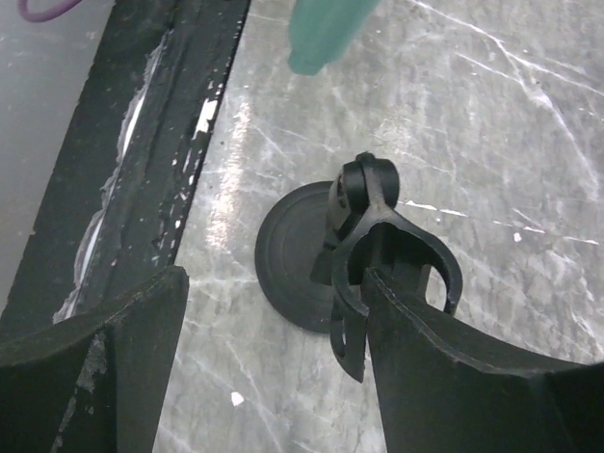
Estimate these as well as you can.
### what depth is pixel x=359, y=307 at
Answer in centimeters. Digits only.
14.0

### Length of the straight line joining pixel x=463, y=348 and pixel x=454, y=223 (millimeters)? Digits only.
268

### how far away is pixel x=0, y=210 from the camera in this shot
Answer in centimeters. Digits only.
32.9

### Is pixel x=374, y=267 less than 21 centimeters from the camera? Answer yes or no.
Yes.

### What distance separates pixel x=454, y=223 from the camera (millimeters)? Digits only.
330

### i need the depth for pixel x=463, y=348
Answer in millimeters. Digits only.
78

